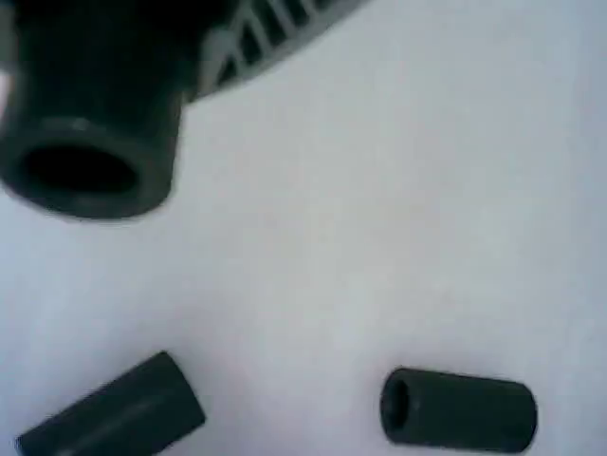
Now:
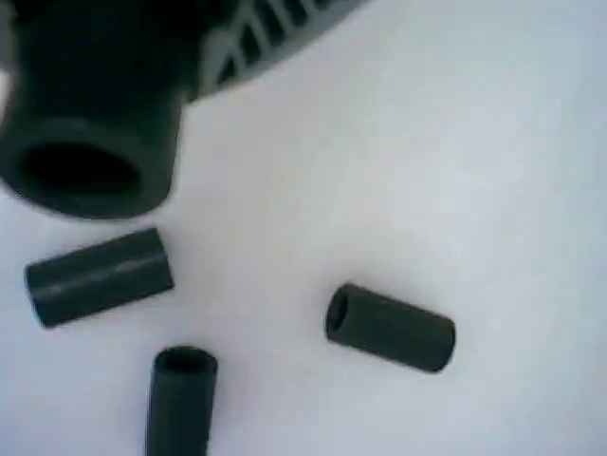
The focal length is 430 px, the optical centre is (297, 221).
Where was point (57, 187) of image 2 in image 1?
on the gripper
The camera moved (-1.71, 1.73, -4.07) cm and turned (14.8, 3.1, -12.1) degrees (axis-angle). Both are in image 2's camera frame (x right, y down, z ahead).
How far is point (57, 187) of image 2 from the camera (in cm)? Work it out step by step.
Match in image 1: it moves with the camera, so can't triangulate
Depth by eye ≈ 6.5 cm
